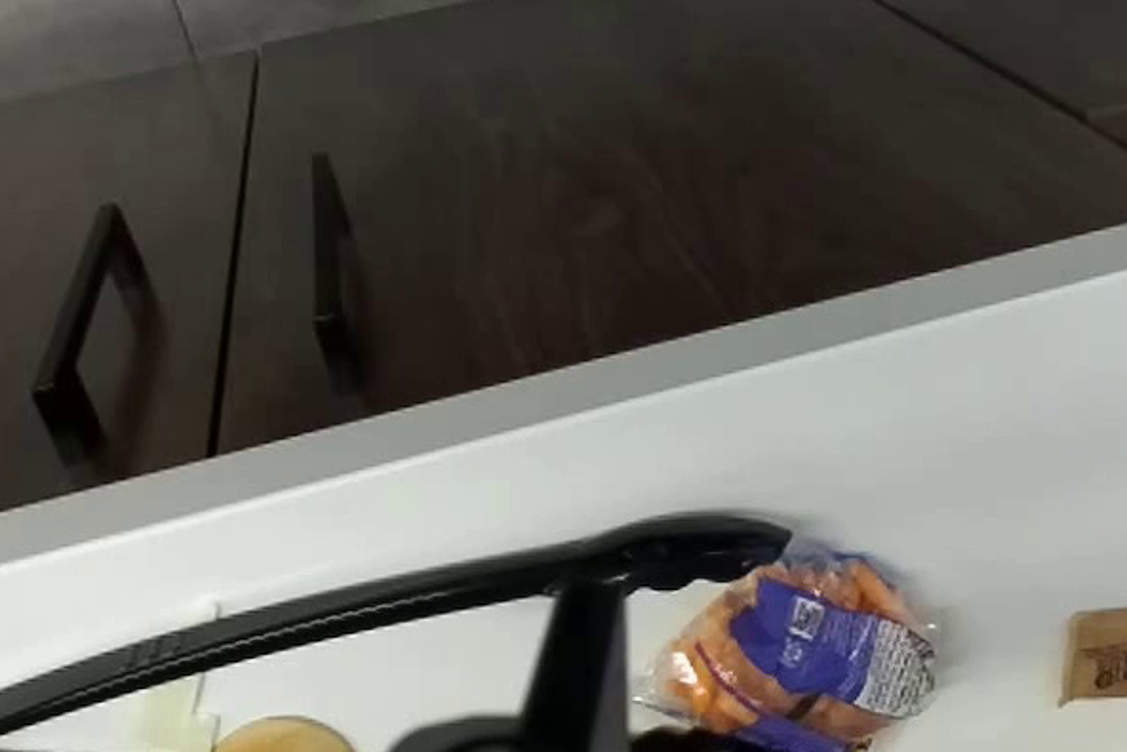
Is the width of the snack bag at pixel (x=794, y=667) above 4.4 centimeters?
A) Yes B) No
A

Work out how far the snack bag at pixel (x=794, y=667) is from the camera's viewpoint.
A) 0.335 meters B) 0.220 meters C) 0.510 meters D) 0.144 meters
C

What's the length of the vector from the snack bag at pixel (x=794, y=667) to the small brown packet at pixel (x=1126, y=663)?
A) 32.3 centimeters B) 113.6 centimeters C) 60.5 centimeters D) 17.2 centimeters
D

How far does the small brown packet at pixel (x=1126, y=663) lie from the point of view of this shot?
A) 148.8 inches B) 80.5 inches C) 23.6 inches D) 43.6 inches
C

